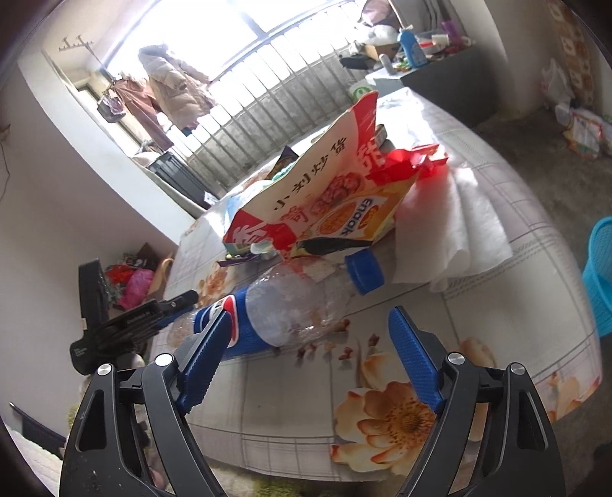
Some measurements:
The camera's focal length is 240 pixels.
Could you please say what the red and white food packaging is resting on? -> It is on the table with the floral-patterned covering, among other items.
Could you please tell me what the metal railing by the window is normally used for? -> It is normally used as a safety barrier to keep people from falling.
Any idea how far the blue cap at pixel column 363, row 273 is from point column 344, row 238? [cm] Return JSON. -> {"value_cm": 4}
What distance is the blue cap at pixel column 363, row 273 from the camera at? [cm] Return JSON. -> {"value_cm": 16}
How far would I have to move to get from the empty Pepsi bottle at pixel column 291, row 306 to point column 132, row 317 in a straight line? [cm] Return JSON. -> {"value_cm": 16}
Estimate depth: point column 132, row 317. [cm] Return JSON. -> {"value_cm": 17}
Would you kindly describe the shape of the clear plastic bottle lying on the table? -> It is roughly cylindrical and narrows toward the neck.
